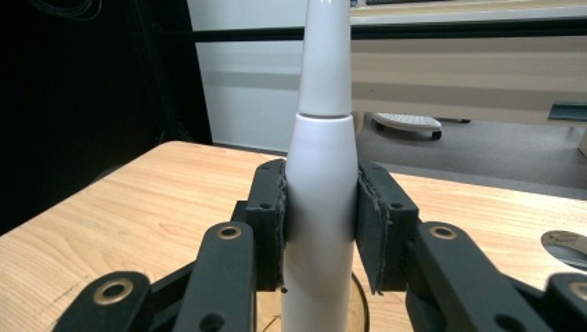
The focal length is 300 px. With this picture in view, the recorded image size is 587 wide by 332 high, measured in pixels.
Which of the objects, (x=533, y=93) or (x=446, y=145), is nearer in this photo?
(x=533, y=93)

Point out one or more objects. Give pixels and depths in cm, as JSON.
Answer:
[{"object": "small dark round disc", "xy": [564, 246], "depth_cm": 26.5}, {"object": "white electric toothbrush", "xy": [319, 139], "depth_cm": 8.6}]

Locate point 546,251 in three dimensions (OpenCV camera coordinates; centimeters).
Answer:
(22.3, 7.5, 26.3)

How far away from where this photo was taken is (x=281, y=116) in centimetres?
143.8

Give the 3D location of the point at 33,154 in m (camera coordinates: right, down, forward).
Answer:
(-0.876, -0.039, 1.010)

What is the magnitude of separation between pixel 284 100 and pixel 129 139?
0.697 metres

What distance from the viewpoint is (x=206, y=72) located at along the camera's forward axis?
146.1 cm

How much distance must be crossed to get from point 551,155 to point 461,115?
642 mm

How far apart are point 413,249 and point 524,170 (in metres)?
1.599

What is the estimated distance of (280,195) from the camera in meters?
0.083

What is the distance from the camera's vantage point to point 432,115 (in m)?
1.203

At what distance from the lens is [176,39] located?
1.141 meters

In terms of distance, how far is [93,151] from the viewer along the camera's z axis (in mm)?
1174

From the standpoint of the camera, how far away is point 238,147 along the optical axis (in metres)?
1.622

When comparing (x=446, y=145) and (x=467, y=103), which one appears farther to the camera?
(x=446, y=145)

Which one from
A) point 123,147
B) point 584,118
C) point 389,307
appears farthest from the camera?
point 123,147

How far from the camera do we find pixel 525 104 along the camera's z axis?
41.57 inches

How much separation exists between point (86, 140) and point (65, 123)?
92mm
